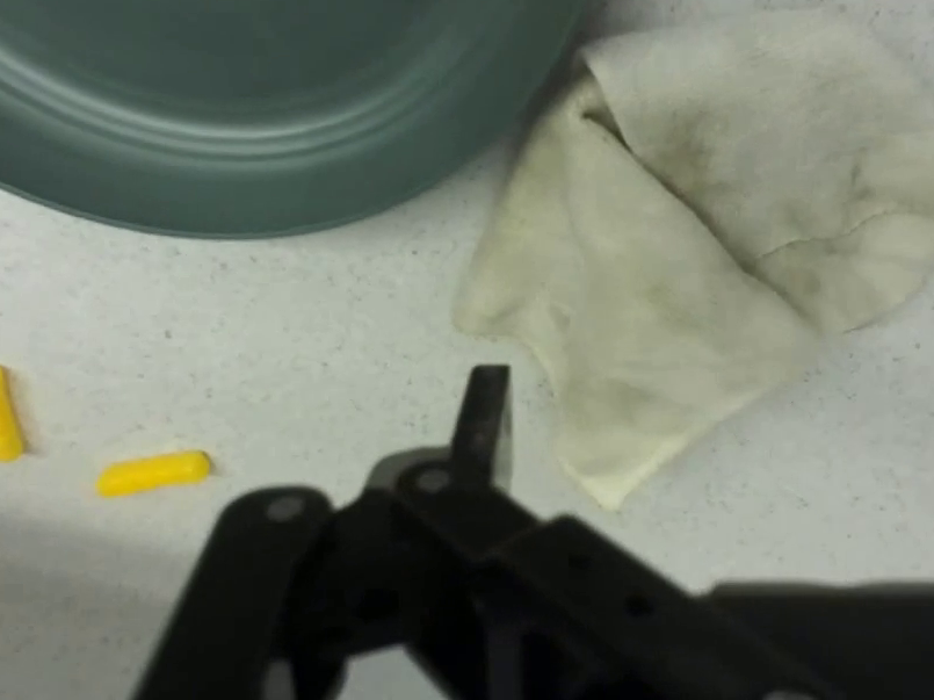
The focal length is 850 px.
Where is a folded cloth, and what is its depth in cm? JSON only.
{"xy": [685, 214], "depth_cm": 28.7}
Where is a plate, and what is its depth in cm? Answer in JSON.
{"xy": [209, 38], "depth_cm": 27.5}
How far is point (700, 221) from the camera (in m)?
0.301
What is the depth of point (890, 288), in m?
0.331
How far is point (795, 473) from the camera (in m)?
0.410
